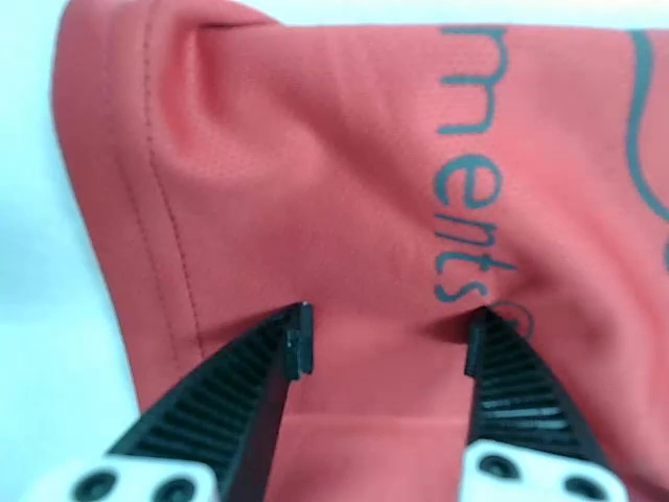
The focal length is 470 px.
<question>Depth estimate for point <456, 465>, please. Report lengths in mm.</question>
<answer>142 millimeters</answer>
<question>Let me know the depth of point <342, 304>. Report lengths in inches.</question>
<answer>4.9 inches</answer>
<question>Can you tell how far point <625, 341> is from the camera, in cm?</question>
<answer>11.8 centimeters</answer>
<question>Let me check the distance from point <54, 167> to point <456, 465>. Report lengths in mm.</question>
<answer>134 millimeters</answer>
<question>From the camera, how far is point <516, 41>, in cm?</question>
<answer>9.8 centimeters</answer>
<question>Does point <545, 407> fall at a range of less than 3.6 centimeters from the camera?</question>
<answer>no</answer>
